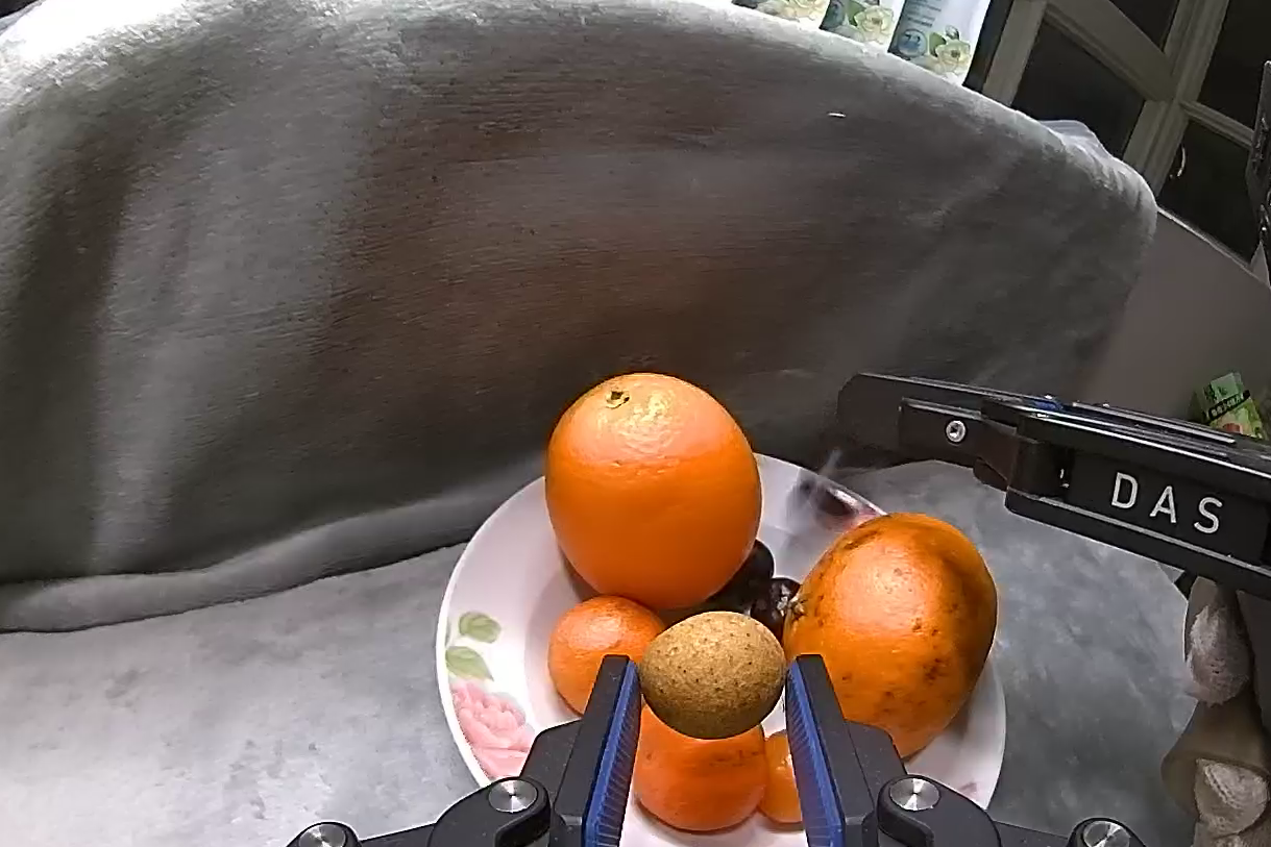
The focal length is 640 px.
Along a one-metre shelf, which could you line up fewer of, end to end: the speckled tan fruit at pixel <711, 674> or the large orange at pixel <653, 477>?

The large orange

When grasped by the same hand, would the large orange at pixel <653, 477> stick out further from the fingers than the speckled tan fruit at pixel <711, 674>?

Yes

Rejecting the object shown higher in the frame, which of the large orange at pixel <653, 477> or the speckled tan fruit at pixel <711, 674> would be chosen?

The speckled tan fruit

